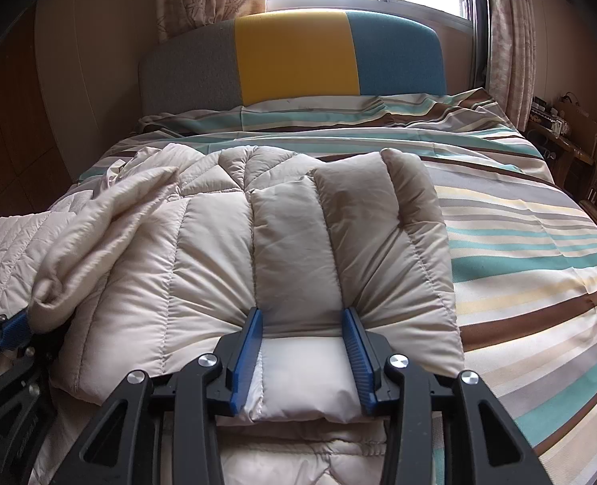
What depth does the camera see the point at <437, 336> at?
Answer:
0.087m
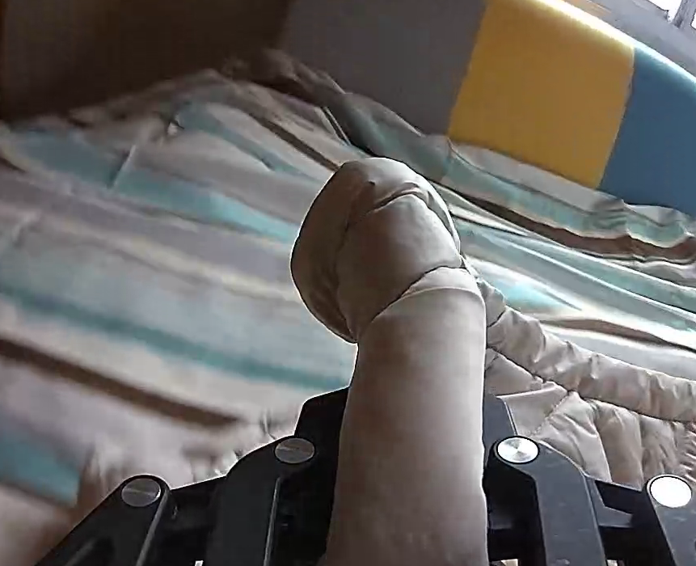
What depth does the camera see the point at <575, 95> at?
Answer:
0.923m
